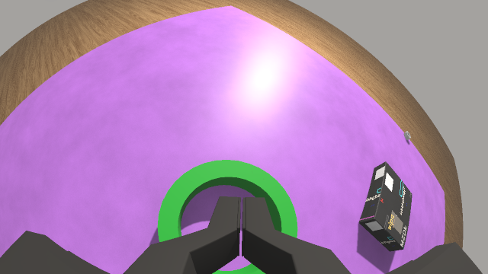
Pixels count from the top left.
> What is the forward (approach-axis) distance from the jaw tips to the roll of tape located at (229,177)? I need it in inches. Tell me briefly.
2.1 in or so.
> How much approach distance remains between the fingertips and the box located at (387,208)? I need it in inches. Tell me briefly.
2.2 in.
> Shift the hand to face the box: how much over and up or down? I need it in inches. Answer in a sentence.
Shift it 6.9 in right and 2.7 in down.
